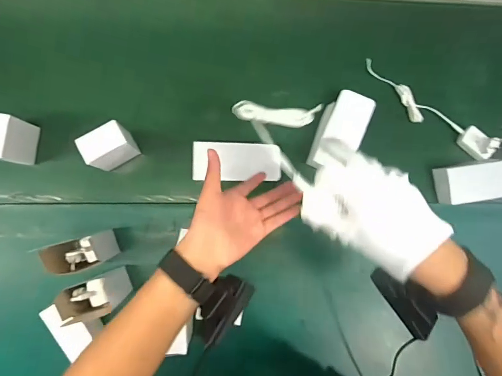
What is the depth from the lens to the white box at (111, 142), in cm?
57.2
